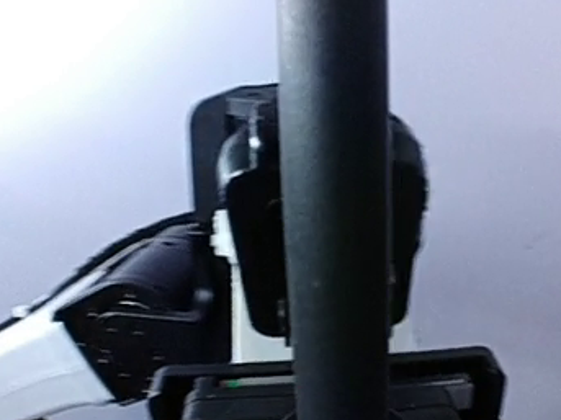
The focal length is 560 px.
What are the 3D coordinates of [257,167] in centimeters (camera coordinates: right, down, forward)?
(-0.4, -0.7, 9.4)

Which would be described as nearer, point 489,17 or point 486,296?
point 489,17

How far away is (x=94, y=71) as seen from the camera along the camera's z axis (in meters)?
0.496

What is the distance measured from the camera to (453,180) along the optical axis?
0.491 meters

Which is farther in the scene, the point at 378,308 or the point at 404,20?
the point at 404,20

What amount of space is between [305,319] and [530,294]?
511 millimetres

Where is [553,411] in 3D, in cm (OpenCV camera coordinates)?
(29.4, 21.8, 52.9)

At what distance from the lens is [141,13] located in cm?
48.4

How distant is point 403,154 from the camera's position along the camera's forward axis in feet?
0.306

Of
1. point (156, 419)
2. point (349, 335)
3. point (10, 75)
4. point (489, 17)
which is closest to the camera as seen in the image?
point (349, 335)

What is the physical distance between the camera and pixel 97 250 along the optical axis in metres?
0.527

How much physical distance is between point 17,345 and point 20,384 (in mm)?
29

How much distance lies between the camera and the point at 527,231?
0.495m

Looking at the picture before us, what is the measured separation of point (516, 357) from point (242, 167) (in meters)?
0.515

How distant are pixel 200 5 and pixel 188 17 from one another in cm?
1.4

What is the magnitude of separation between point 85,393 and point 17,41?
379 millimetres

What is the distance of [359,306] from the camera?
0.059 m

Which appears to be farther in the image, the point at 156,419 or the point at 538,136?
the point at 538,136

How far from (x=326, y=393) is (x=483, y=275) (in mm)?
484

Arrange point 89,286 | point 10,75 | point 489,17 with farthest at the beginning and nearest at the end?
1. point 10,75
2. point 489,17
3. point 89,286

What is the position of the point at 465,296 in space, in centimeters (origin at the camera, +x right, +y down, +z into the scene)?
(17.6, 8.2, 51.1)

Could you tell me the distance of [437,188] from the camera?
0.493 m

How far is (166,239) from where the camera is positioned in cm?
26.3
